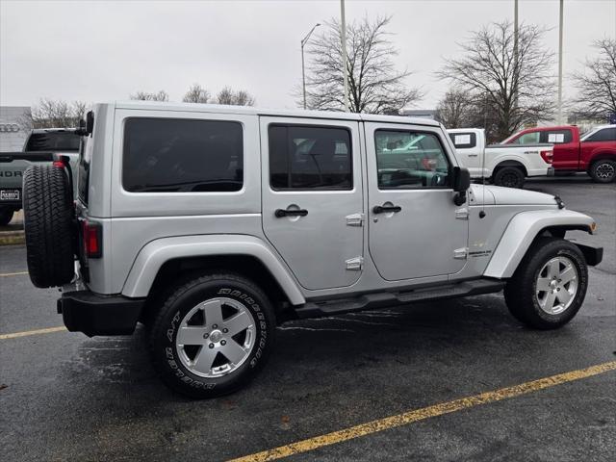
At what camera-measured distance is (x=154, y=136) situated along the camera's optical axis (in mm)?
3117

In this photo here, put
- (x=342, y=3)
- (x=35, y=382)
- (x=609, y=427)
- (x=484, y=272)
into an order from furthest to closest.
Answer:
(x=342, y=3) → (x=484, y=272) → (x=35, y=382) → (x=609, y=427)

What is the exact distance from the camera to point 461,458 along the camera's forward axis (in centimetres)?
260

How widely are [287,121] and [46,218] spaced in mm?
1682

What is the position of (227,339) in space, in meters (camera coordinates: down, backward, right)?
(0.71, -3.29, -0.53)

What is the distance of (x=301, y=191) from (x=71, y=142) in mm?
9055

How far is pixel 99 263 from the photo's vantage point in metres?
2.99

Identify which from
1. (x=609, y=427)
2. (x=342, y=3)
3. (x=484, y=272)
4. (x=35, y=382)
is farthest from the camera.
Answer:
(x=342, y=3)

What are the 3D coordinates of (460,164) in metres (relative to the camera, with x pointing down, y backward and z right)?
(-0.56, -4.20, 1.28)

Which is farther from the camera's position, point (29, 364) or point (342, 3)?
point (342, 3)

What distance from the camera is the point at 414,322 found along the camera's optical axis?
4.76 meters

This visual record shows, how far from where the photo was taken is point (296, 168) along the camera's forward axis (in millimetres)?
3518

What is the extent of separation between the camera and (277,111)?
3.50 meters

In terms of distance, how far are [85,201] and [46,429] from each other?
142 cm

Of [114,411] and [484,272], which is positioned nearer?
[114,411]

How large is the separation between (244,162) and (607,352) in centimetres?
318

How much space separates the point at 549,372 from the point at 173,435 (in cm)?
262

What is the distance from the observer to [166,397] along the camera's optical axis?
332cm

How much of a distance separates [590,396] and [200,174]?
2895mm

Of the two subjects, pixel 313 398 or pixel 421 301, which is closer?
pixel 313 398

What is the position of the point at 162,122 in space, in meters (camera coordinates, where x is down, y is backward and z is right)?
(-0.68, -3.14, -0.91)

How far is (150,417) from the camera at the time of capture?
10.0 ft

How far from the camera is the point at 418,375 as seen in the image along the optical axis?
360cm
